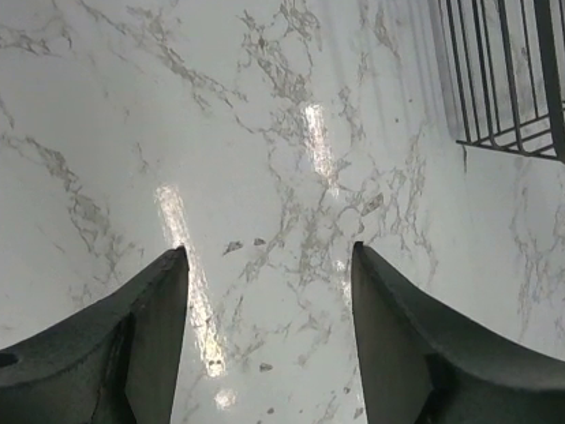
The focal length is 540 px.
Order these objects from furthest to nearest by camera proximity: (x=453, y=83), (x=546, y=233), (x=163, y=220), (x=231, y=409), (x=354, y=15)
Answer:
(x=546, y=233) > (x=453, y=83) > (x=354, y=15) > (x=231, y=409) > (x=163, y=220)

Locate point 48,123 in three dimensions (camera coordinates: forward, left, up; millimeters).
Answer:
(289, 128, 49)

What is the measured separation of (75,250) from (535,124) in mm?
454

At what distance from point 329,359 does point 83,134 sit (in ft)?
0.80

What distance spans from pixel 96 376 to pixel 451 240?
1.455 feet

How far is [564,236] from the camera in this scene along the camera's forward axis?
22.91 inches

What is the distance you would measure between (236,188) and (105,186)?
8.6 centimetres

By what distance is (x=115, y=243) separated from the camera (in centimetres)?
31.6

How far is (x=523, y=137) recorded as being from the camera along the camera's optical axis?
1.730ft

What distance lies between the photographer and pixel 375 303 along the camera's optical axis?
11.2 cm

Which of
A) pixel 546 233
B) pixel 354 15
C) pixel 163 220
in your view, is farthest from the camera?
pixel 546 233

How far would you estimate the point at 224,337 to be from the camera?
363mm

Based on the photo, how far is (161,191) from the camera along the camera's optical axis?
329 mm

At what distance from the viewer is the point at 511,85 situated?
17.45 inches

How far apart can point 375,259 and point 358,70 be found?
30.2 centimetres

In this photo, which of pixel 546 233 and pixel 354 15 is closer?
pixel 354 15

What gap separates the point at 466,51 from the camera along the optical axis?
1.539 ft

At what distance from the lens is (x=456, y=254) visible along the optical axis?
48.5 cm

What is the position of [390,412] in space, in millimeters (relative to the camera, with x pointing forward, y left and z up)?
(101, -20, -37)

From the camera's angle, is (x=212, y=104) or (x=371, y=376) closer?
(x=371, y=376)

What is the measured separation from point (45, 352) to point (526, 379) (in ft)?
0.21

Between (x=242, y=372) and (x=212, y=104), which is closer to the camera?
(x=212, y=104)

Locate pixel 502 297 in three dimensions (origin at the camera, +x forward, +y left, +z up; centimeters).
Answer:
(53.0, -21.6, -8.4)
